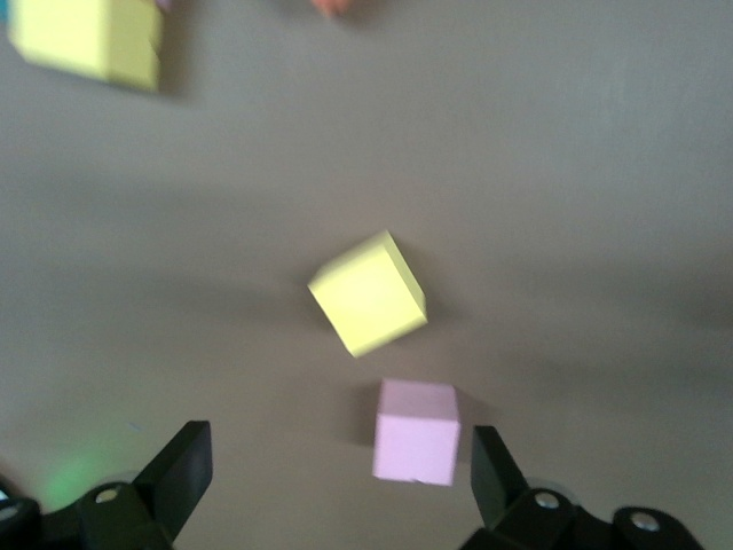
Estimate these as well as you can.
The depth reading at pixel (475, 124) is 33.4 cm.
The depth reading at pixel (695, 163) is 32.8 cm.
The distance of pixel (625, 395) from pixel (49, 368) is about 54.2 cm.
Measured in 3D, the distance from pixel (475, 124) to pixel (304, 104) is 13.3 cm.
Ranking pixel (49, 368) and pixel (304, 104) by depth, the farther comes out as pixel (49, 368).
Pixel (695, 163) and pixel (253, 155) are 33.8 cm apart.
